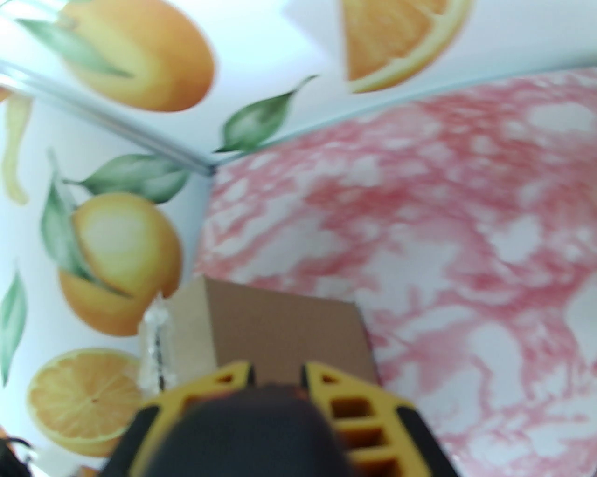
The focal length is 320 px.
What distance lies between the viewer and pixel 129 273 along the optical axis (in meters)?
0.542

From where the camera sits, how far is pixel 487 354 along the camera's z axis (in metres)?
0.186

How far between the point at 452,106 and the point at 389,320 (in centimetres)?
23.1

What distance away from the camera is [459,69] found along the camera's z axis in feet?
0.870

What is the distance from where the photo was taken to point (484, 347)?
190mm

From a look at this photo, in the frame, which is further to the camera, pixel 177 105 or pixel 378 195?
pixel 177 105

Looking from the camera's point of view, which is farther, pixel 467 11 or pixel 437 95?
pixel 437 95

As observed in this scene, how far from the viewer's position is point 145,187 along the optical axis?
1.890 ft

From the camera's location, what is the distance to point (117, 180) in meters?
0.535

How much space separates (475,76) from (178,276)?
2.031ft

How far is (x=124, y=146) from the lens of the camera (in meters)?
0.545

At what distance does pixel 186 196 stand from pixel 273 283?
0.342 metres

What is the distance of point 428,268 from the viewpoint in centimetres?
25.2

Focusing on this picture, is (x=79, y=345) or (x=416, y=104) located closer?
(x=416, y=104)

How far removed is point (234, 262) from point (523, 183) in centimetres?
39.2

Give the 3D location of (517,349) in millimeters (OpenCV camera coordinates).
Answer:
(185, 98, 167)

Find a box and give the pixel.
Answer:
(280,321)

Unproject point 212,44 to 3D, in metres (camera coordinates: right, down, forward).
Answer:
(-0.081, -0.218, 0.324)
